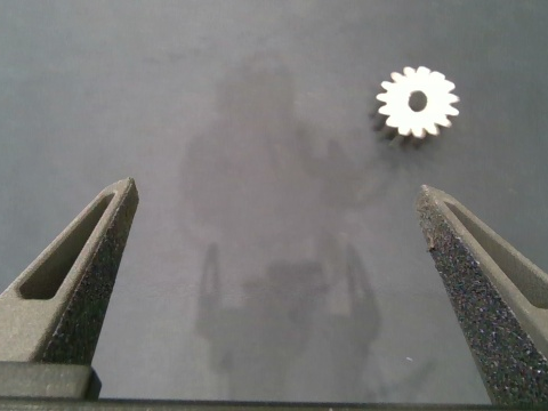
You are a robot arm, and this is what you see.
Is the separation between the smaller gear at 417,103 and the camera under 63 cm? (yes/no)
Yes
